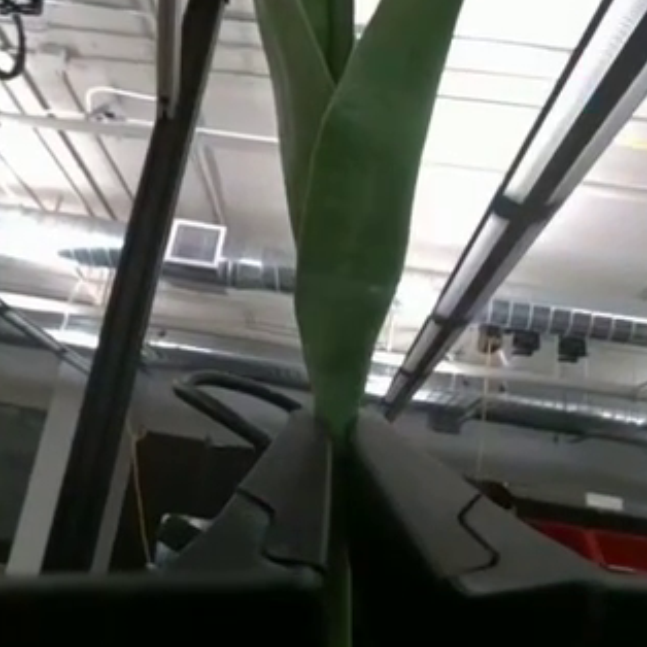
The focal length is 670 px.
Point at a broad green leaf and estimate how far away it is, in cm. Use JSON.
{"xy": [355, 219], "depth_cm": 8.9}
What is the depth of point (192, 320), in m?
5.095
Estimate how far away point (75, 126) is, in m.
3.415
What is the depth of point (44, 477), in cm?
507.4
